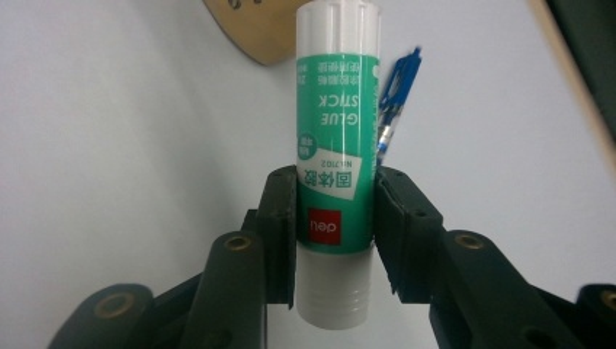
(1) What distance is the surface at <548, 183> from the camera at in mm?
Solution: The surface at <548, 183> sits about 270 mm away.
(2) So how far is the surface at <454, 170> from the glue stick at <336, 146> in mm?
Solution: I get 172 mm.
